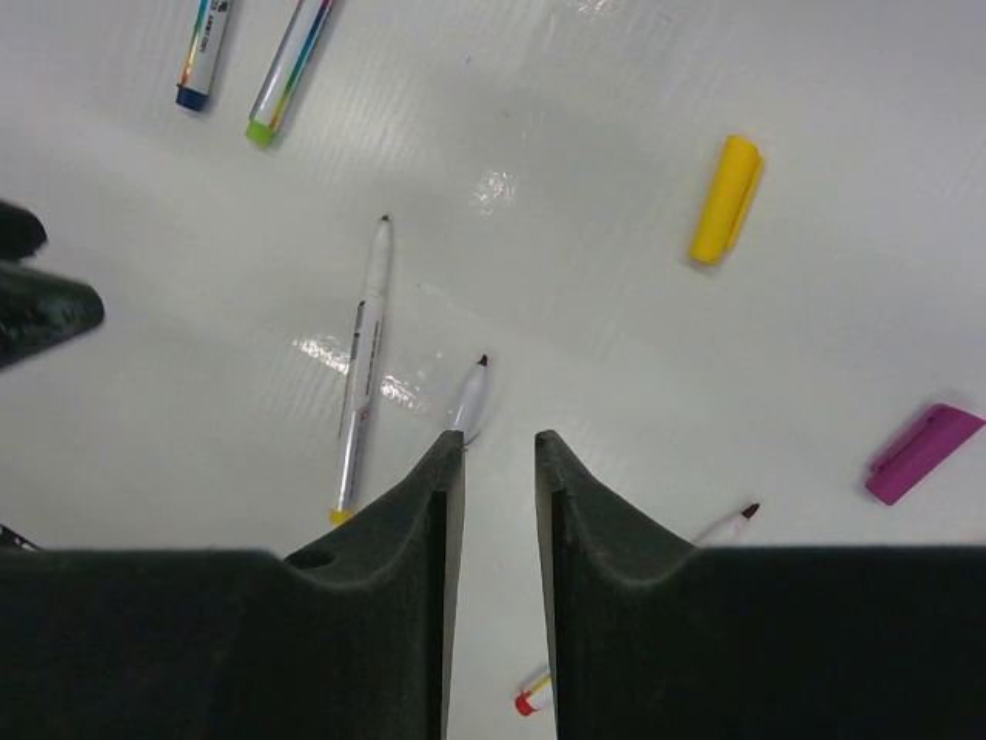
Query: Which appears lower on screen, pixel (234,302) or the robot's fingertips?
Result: The robot's fingertips are lower in the picture.
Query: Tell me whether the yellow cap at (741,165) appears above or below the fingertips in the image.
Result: In the image, the yellow cap at (741,165) is above the fingertips.
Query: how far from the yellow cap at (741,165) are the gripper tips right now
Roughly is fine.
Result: I estimate 127 mm.
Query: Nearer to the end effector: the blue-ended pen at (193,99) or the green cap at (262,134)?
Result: Should be the green cap.
